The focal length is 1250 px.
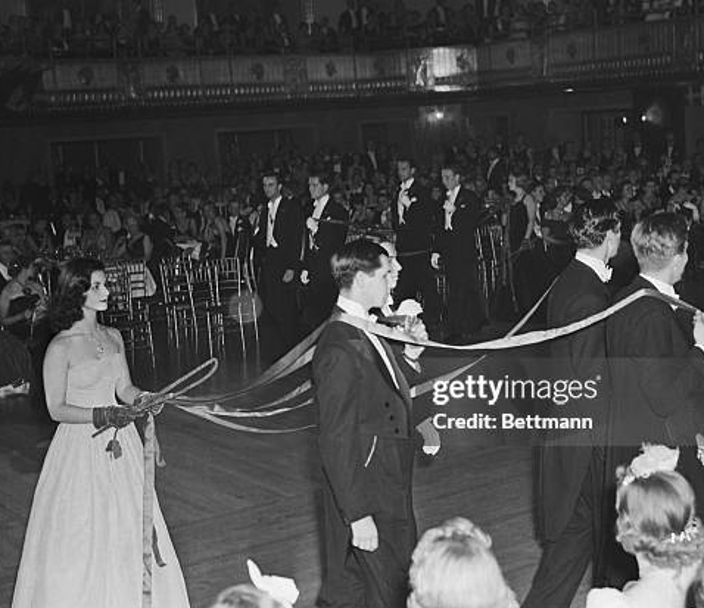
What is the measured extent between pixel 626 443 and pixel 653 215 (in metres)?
0.86

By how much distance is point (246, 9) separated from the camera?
25.6m

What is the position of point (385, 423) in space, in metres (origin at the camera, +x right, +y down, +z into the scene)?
(0.12, 0.42, 4.37)

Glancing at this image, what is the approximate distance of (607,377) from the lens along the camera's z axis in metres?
4.74

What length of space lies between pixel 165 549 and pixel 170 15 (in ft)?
65.9

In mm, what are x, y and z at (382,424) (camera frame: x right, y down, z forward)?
(105, 422, 4370)

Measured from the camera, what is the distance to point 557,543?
4.84 metres

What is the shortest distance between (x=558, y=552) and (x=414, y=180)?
8275 mm

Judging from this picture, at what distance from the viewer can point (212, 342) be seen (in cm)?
1269

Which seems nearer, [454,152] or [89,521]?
[89,521]

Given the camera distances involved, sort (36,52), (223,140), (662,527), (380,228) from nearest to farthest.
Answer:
(662,527), (380,228), (36,52), (223,140)

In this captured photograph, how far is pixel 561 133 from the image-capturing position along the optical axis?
25.4 m

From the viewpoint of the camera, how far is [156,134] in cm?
2334

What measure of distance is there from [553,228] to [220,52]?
35.1 feet

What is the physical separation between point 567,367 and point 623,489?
201 centimetres

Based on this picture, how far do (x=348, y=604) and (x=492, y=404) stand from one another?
5.18 m

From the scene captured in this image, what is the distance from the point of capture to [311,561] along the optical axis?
19.8 feet

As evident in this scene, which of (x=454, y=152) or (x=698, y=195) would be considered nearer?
(x=698, y=195)

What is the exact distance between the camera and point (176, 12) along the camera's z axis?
79.6 ft

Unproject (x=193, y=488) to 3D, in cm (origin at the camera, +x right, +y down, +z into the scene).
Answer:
(-94, 109, 741)

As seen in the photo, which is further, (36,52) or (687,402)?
(36,52)

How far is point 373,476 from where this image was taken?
430cm

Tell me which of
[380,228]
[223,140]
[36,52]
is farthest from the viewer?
[223,140]
